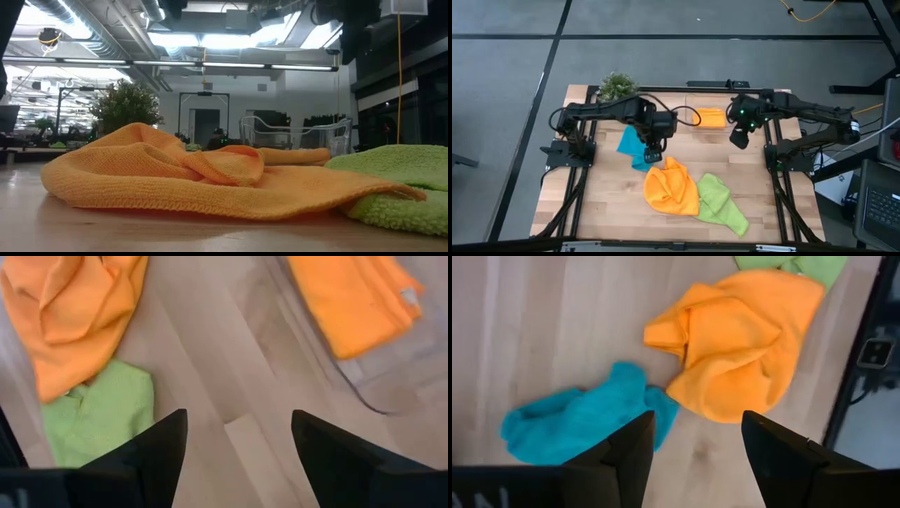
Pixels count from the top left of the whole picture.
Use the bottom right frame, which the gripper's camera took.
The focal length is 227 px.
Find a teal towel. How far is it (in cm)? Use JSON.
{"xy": [585, 421], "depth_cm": 28.8}
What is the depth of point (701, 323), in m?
0.312
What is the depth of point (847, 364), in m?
0.391
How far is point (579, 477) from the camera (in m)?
0.040
